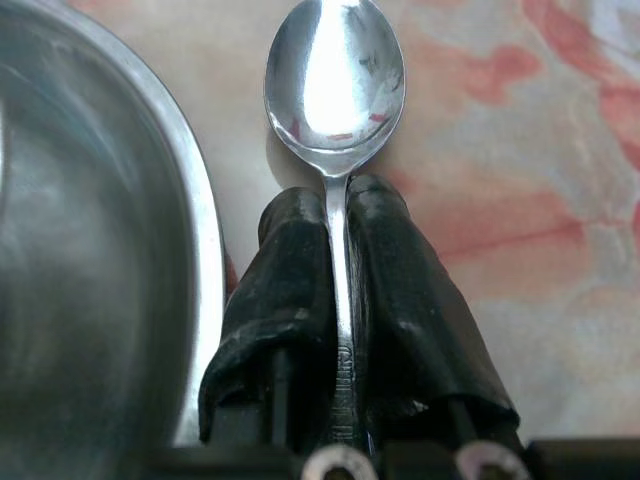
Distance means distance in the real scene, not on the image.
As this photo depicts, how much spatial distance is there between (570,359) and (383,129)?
2.88 inches

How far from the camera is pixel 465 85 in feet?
0.421

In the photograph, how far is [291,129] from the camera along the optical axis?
10.5 cm

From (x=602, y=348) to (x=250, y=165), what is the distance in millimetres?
102

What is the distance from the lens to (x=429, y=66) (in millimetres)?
130

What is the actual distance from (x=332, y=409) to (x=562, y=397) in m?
0.060

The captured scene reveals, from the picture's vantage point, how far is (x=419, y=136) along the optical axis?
122 mm

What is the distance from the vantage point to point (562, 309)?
102 mm

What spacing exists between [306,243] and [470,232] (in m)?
0.060

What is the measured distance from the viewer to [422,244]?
2.73 inches

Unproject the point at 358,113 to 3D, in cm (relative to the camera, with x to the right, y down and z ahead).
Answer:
(1.0, -3.2, 10.5)

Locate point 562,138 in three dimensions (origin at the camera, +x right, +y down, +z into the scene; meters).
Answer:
(0.074, -0.030, 0.122)

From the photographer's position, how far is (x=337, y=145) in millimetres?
105

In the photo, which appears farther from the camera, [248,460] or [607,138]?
[607,138]

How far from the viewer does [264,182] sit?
11.3cm

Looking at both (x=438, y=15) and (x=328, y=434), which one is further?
(x=438, y=15)

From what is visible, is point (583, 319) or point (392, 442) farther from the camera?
point (583, 319)
